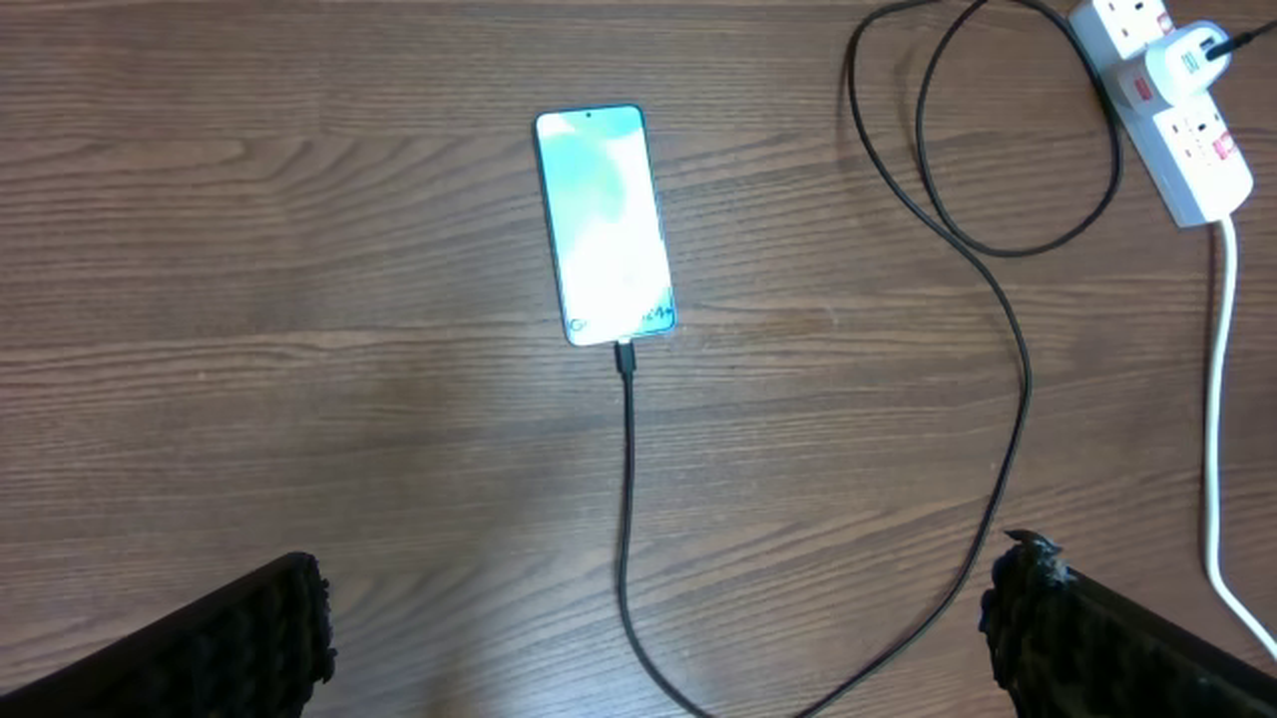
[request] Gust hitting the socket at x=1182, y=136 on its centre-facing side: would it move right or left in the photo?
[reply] right
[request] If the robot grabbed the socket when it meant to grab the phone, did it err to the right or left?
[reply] right
